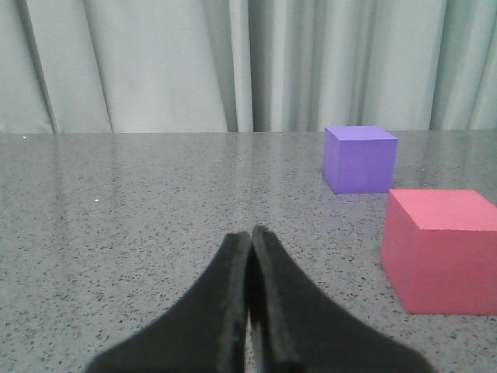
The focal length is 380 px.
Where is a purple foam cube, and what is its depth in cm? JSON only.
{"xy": [359, 158], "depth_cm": 39.4}
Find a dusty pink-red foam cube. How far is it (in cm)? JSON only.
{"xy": [443, 249], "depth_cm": 21.9}
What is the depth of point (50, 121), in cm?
64.6
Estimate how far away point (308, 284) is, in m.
0.085
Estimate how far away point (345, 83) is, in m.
0.645
